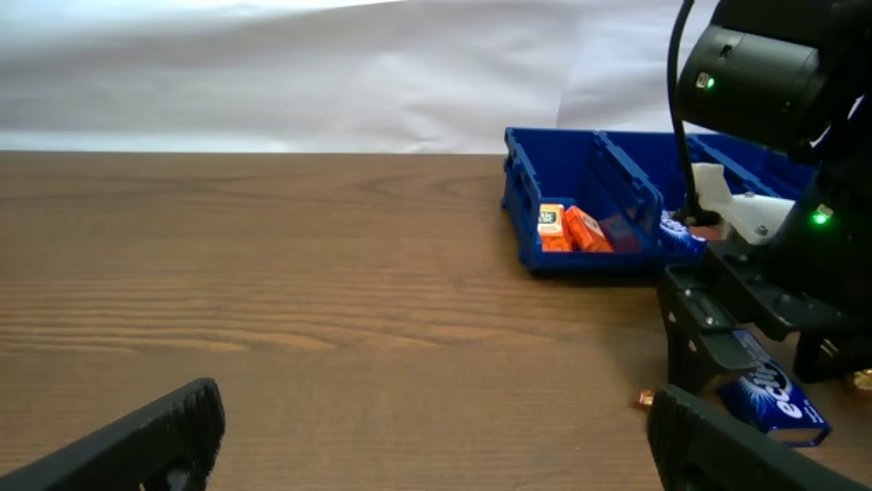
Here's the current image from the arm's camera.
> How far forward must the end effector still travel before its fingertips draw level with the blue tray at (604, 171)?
roughly 0.359m
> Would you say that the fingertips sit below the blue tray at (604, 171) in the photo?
yes
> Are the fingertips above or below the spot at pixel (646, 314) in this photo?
below
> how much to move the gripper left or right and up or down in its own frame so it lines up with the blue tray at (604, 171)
right by 0.151m; down by 0.053m
